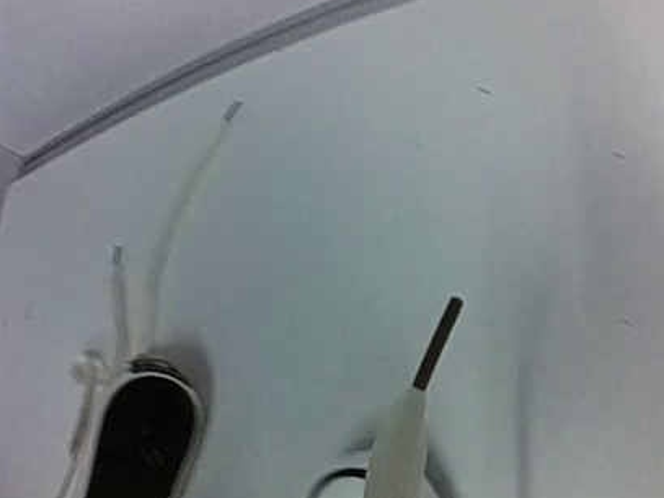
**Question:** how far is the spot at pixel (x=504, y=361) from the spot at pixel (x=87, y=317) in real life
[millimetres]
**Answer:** About 363 millimetres

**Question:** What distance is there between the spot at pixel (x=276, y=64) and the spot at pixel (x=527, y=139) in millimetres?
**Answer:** About 223 millimetres

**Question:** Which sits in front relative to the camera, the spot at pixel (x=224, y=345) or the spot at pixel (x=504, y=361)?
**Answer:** The spot at pixel (x=504, y=361)

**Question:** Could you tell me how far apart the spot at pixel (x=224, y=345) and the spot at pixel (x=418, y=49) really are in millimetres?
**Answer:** About 233 millimetres

